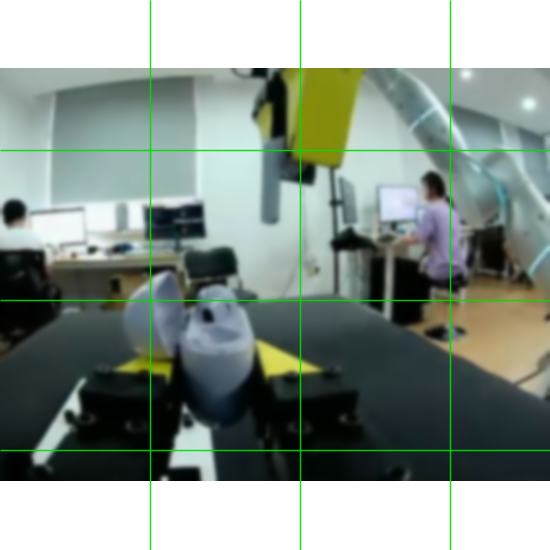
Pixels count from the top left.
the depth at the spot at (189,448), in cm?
23 centimetres

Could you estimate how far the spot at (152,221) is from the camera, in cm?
250 centimetres

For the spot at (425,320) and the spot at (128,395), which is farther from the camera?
the spot at (425,320)

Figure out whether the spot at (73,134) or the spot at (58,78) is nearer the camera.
the spot at (58,78)

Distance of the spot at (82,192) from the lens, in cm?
247 centimetres

